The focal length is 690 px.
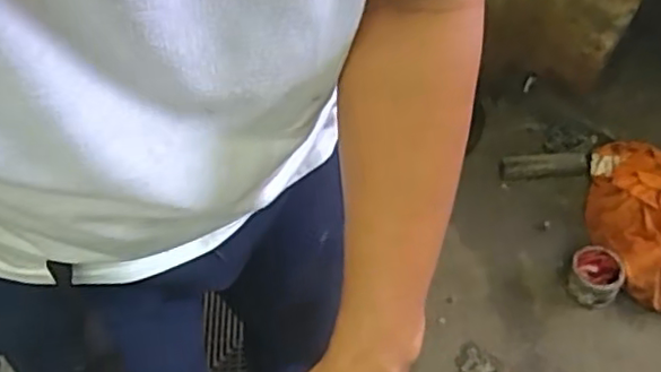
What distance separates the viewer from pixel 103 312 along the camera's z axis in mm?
600

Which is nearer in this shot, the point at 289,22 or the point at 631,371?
the point at 289,22

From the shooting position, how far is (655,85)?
56.45 inches

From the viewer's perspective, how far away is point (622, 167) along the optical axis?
5.209ft

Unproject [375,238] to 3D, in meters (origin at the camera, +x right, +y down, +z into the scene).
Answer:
(0.028, 0.032, 0.428)

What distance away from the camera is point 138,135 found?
1.209 feet

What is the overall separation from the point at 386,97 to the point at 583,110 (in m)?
1.45

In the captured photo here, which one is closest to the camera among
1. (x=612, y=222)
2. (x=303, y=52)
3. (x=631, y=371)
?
(x=303, y=52)

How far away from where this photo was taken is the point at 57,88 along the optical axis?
30.9 centimetres

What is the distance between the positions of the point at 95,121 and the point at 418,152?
0.18 m

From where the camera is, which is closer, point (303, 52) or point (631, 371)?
point (303, 52)

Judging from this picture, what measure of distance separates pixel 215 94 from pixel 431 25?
12.4 centimetres

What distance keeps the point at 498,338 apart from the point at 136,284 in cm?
102.0

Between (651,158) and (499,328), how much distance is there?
0.54 meters

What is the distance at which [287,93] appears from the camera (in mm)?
407

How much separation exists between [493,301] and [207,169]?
116.7 centimetres

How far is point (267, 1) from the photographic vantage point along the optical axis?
33.2cm

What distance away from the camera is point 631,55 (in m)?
1.41

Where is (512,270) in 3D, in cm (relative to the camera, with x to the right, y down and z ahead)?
(39.9, 18.5, 152.5)

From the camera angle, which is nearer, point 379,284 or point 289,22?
point 289,22

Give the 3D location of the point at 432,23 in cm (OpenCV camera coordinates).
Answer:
(5.6, -9.0, 37.8)

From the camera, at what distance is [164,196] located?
1.353 feet

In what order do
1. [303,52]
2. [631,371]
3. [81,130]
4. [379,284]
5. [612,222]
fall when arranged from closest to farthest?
[81,130], [303,52], [379,284], [631,371], [612,222]
